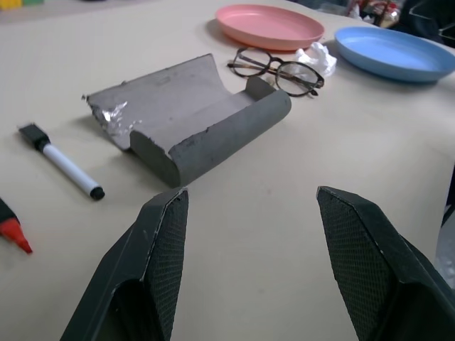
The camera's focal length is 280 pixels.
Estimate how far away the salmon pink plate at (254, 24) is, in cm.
47.4
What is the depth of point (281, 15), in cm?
55.8
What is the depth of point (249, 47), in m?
0.437
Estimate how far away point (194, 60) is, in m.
0.301
